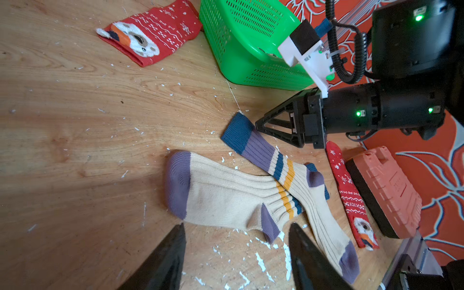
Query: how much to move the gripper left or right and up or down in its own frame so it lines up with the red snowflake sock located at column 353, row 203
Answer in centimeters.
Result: right by 27.2, then down by 20.0
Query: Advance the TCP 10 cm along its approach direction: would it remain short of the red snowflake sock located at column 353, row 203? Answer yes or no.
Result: Yes.
